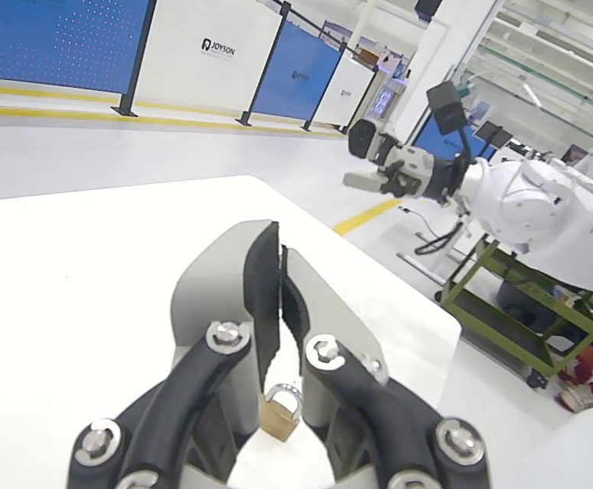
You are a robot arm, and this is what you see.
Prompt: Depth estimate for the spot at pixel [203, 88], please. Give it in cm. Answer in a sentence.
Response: The depth of the spot at pixel [203, 88] is 304.1 cm.

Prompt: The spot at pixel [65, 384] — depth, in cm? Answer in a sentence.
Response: The spot at pixel [65, 384] sits 30.9 cm from the camera.

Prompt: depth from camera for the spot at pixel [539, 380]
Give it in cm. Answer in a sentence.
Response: Seen from the camera, the spot at pixel [539, 380] lies at a depth of 216.3 cm.

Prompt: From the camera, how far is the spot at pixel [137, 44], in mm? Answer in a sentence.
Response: Measured from the camera, the spot at pixel [137, 44] is 2329 mm away.

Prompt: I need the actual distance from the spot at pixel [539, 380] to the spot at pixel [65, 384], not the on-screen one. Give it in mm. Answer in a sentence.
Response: The actual distance between the spot at pixel [539, 380] and the spot at pixel [65, 384] is close to 2592 mm.

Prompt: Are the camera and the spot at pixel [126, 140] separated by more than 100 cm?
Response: Yep.

